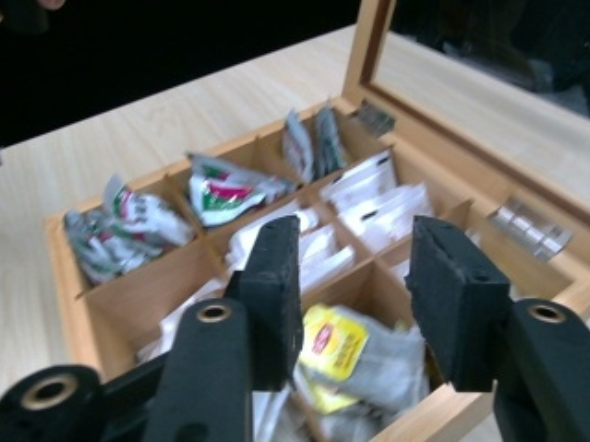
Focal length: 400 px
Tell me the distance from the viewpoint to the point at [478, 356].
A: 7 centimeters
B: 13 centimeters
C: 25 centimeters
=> A
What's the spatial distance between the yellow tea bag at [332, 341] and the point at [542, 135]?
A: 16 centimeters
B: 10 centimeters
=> A
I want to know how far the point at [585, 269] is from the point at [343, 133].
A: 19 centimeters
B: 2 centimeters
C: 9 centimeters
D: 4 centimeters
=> A
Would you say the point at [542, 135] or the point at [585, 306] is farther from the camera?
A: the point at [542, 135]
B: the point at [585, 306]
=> A
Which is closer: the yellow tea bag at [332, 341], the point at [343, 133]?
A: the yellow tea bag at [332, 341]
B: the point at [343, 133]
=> A
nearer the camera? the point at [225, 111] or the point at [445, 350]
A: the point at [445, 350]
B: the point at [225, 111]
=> A
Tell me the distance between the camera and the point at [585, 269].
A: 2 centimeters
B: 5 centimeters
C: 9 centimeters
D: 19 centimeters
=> D
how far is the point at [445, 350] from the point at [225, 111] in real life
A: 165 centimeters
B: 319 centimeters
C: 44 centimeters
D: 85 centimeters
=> C
